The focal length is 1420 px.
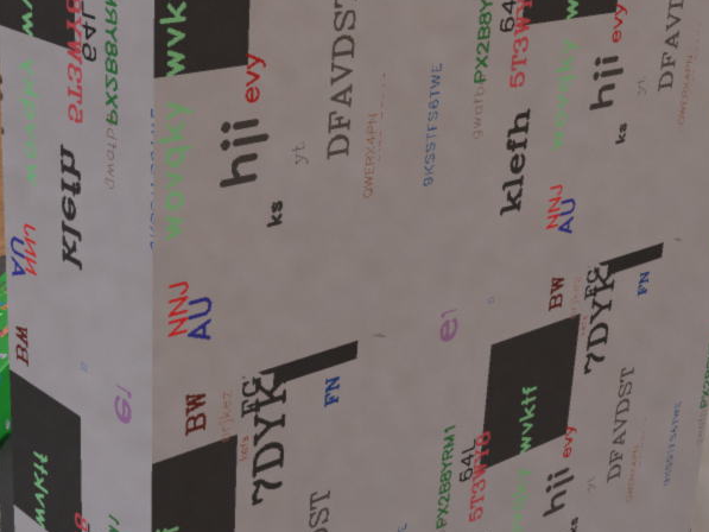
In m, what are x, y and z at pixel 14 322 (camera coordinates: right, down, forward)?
(-0.069, 0.012, 0.289)

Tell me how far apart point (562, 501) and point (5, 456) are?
0.32 meters

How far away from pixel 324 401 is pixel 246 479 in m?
0.02

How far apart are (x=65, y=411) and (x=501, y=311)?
0.328 feet

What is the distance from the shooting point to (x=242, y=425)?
0.27m

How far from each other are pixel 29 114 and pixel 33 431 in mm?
68

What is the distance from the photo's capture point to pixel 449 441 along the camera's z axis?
321 mm

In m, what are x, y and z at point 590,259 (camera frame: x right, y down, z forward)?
(0.056, -0.002, 0.338)

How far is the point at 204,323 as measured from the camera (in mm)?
259

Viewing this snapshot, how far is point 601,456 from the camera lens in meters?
0.37

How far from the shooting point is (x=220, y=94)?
0.807ft

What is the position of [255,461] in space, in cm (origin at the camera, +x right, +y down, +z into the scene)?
(-1.9, 3.8, 27.9)

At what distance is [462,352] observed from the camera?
31.4cm

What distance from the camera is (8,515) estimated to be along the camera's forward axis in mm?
561

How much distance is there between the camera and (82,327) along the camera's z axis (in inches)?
10.60

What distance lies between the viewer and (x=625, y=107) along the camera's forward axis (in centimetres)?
32.9
